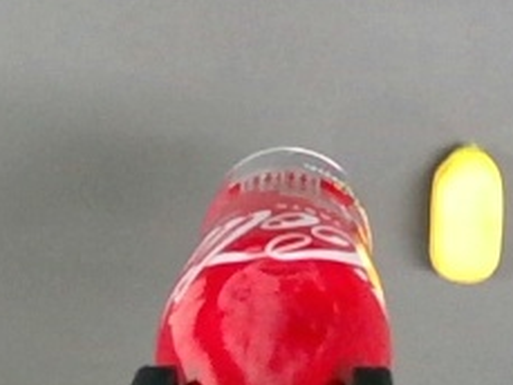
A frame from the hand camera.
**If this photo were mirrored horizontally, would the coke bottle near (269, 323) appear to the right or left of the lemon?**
Right

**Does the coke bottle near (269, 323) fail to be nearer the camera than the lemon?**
No

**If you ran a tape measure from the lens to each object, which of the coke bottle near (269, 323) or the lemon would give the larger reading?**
The lemon

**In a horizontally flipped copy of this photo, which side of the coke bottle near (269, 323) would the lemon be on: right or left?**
Left

